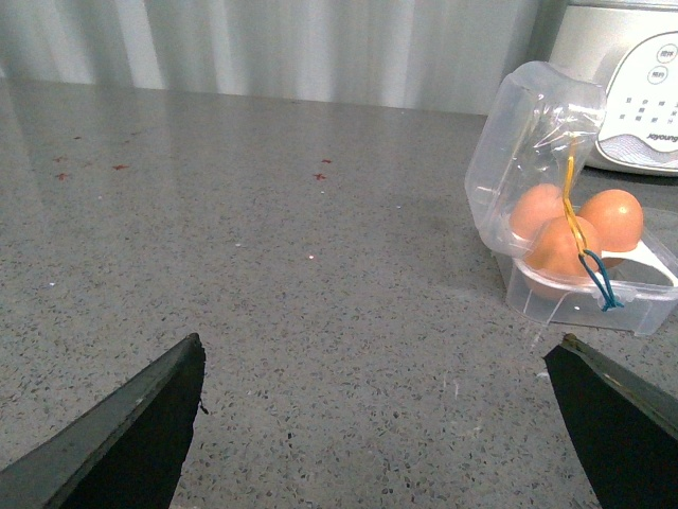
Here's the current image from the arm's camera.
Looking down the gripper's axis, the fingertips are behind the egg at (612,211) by 7.1 inches.
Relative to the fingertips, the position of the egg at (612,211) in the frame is higher.
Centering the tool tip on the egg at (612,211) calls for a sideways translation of 6.9 inches to the right.
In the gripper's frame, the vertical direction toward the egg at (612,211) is down.
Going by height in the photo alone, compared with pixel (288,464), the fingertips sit higher.
